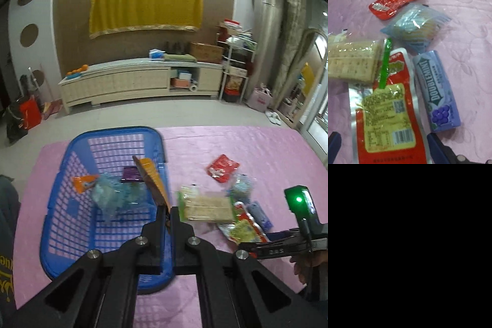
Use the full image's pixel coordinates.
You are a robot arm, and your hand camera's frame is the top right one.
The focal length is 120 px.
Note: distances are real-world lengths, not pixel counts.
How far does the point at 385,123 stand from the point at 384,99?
0.023 metres

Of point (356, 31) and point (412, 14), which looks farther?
point (356, 31)

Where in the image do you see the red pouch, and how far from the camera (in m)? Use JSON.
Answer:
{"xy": [392, 124], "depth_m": 0.103}

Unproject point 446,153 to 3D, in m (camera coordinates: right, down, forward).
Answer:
(0.030, 0.049, 0.073)

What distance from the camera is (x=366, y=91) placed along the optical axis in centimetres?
11.7

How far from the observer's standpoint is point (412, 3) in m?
0.142

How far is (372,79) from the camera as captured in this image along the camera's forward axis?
117 mm

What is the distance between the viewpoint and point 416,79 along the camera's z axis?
111 millimetres

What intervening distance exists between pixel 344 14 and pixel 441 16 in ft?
0.547

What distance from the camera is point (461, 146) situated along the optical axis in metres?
0.092

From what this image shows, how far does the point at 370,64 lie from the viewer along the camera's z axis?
0.393ft

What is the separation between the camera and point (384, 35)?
13.8 cm

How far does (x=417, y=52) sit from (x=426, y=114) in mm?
60

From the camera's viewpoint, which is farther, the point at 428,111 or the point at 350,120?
the point at 350,120

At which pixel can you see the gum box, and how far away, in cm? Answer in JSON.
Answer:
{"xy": [437, 93], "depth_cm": 9.5}

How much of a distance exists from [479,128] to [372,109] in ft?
0.349

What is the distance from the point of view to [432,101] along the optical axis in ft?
0.309

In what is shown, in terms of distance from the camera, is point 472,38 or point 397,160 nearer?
point 397,160

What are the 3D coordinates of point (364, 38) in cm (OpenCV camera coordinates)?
(-5.6, -5.9, 14.3)
